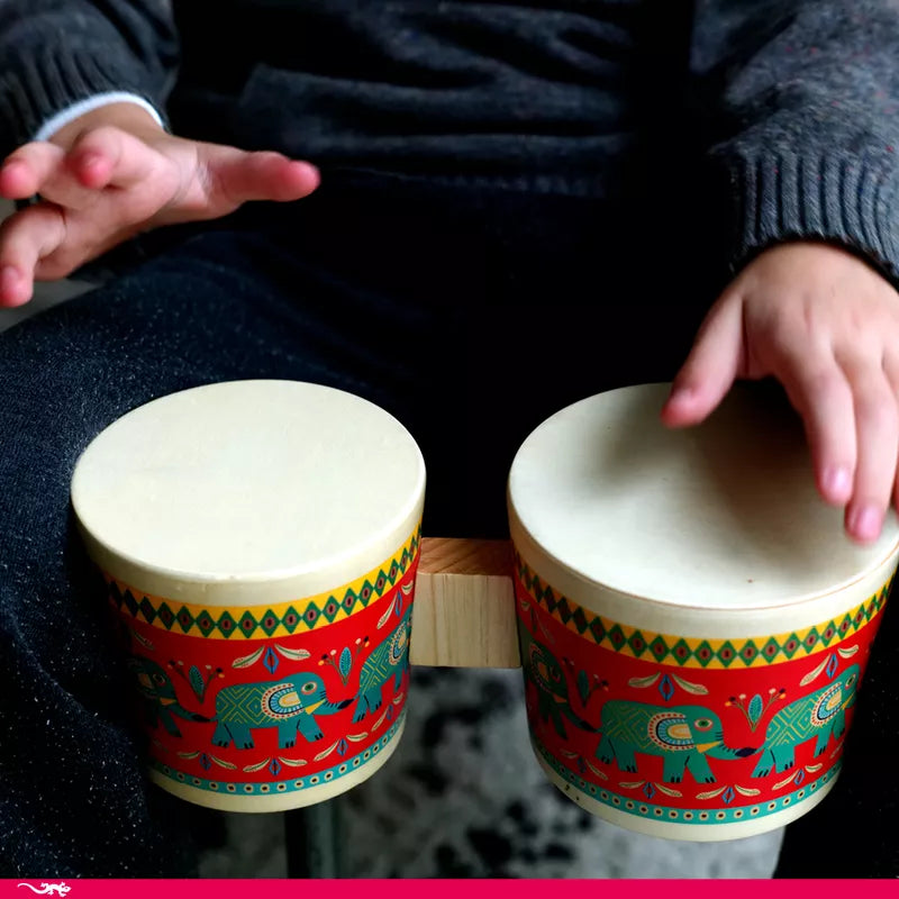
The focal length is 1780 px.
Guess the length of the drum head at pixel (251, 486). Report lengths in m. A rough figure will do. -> My estimate is 0.12 meters.
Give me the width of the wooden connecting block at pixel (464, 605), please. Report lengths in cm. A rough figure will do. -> I'd estimate 4 centimeters.
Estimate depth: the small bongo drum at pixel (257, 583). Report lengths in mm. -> Estimated at 588 millimeters.
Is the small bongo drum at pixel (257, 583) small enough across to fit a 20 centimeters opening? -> yes
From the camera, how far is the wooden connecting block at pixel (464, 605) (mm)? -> 670 millimeters, roughly.
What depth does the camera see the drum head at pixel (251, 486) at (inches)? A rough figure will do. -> 25 inches or so.
